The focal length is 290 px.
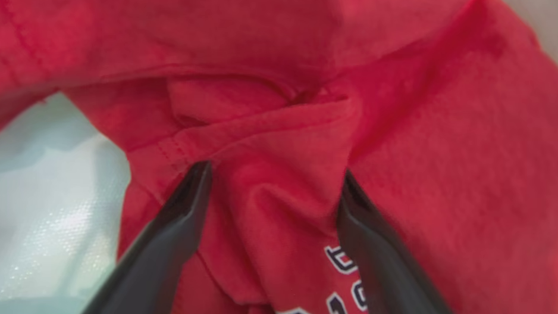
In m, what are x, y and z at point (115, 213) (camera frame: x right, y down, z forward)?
(-0.061, 0.021, 0.106)

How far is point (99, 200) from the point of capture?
105mm

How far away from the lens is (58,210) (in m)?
0.099

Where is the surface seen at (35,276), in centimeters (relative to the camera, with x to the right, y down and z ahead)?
(-8.8, 4.4, 9.7)

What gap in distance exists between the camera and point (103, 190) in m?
0.105

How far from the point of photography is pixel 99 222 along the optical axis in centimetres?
10.6

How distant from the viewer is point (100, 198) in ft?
0.346

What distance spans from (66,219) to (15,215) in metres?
0.016

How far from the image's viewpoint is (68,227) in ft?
0.335

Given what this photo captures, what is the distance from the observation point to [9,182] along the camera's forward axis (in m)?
0.089

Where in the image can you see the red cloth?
[415, 100]

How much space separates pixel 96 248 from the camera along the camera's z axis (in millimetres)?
106
